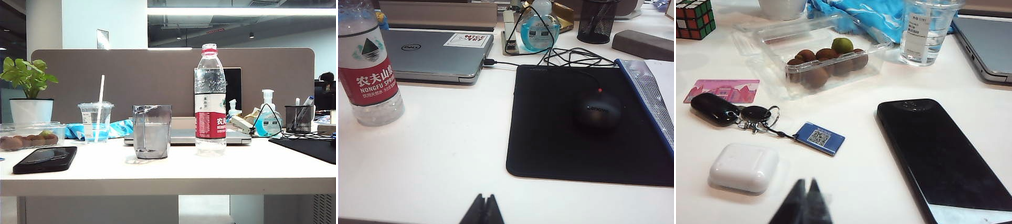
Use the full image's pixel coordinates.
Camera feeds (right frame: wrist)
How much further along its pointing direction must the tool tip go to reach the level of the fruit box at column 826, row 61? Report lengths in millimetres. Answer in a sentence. The forward offset of the fruit box at column 826, row 61 from the gripper's fingertips along the gripper's pointing direction is 240 mm.
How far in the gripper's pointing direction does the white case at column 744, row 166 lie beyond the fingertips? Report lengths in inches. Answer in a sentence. To be level with the white case at column 744, row 166, the gripper must still advance 4.3 in.
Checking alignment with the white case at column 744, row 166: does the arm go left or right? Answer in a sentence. With the gripper as reference, the white case at column 744, row 166 sits to the left.
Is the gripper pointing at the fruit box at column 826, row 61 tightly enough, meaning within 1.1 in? No.
